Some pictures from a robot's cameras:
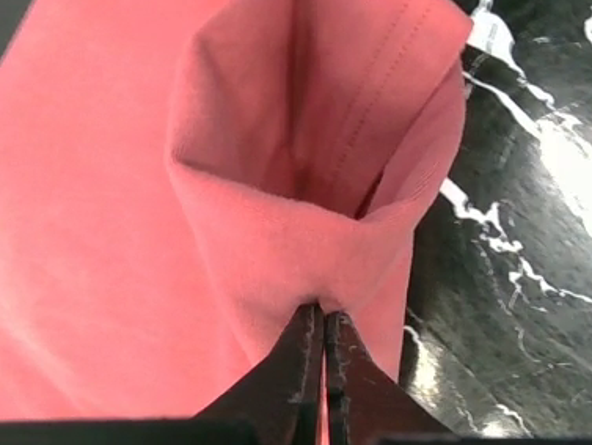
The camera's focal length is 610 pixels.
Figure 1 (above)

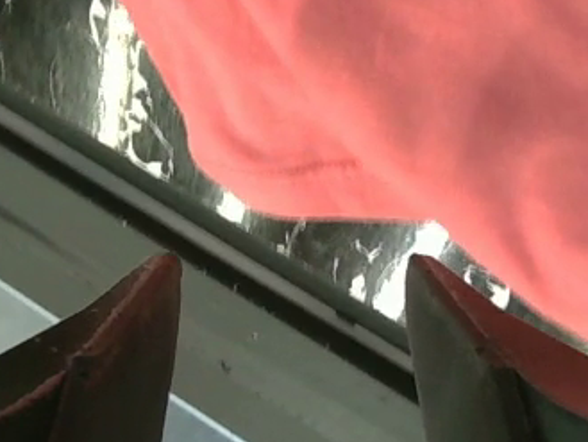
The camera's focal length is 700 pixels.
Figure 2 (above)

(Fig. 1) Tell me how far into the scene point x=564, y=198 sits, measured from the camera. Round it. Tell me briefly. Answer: Depth: 0.21 metres.
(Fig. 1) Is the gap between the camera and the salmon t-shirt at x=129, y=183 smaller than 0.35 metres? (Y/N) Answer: Y
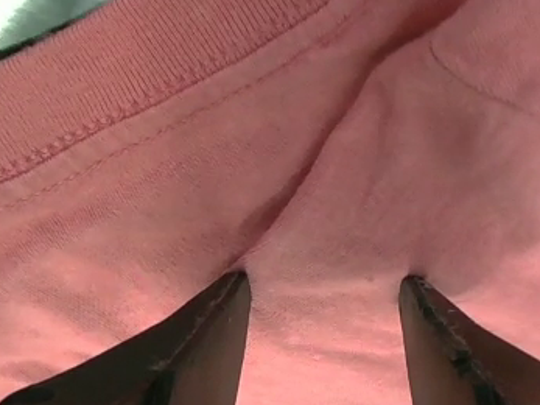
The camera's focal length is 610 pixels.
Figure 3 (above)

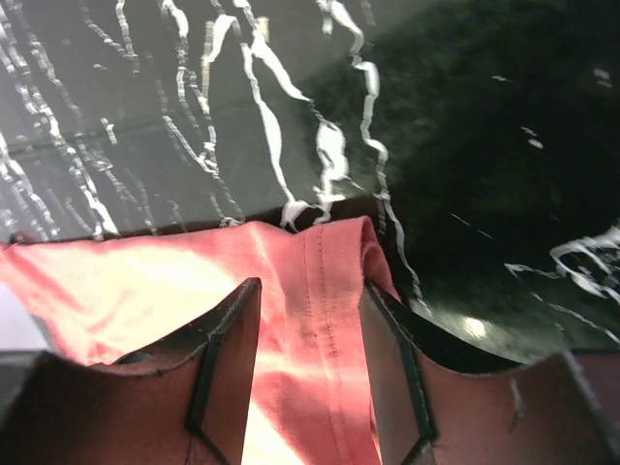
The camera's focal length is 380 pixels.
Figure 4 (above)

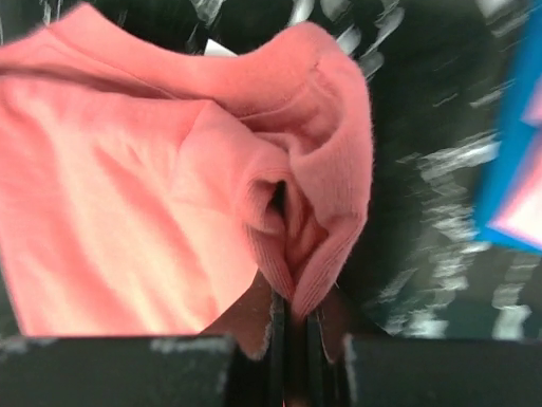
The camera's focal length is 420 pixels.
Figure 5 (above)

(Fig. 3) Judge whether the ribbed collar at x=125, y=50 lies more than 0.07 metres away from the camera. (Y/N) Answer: Y
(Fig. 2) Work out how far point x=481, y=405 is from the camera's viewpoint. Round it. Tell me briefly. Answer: Roughly 0.09 metres from the viewpoint.
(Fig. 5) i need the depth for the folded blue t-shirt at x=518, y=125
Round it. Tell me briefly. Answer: Depth: 0.22 metres.
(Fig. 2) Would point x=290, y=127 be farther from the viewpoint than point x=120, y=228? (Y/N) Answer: N
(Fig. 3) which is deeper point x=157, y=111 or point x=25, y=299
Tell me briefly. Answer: Point x=25, y=299 is farther.
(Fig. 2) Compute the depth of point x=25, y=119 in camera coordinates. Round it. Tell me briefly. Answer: Approximately 0.33 metres.
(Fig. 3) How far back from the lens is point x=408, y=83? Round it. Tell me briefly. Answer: Depth: 0.13 metres.
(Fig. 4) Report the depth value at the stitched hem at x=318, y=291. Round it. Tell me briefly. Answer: 0.15 metres or so.
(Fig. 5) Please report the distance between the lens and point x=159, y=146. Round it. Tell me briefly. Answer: Looks like 0.17 metres.
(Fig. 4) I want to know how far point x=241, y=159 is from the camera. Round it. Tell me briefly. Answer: Maybe 0.17 metres.
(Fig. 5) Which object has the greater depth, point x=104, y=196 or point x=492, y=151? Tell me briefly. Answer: Point x=492, y=151 lies farther out.
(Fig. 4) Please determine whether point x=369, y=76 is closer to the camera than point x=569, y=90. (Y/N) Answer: N
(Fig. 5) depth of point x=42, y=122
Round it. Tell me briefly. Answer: It's 0.20 metres away.
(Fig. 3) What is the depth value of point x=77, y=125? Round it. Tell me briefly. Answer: The depth is 0.13 metres.
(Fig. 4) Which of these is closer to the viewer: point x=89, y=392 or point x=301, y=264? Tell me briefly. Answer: Point x=89, y=392, it seems.
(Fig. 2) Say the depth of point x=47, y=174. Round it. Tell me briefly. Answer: Point x=47, y=174 sits about 0.34 metres away.
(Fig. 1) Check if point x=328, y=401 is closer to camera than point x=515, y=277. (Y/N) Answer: Y
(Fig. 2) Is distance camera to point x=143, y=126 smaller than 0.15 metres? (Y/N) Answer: N
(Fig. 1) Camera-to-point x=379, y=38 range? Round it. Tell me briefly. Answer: It's 0.19 metres away.
